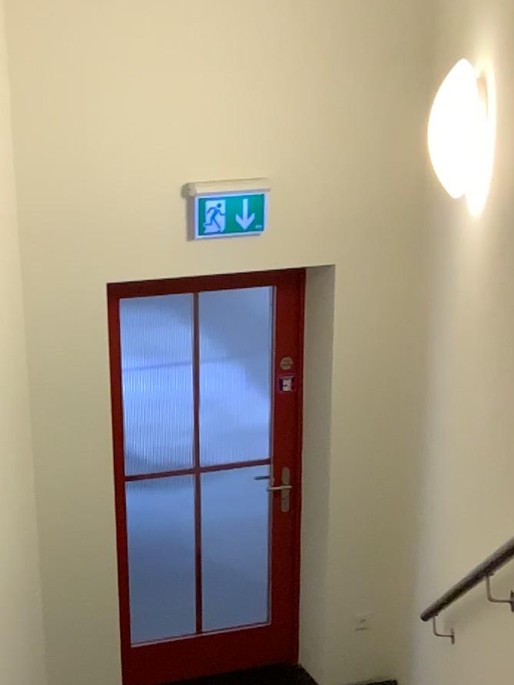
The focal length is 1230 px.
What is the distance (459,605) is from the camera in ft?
13.0

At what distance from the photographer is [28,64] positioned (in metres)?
4.75

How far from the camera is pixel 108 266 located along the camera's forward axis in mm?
5027

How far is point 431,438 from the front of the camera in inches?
189

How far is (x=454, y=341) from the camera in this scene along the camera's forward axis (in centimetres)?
440

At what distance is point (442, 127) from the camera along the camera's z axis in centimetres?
416

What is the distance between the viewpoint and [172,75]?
4968 mm
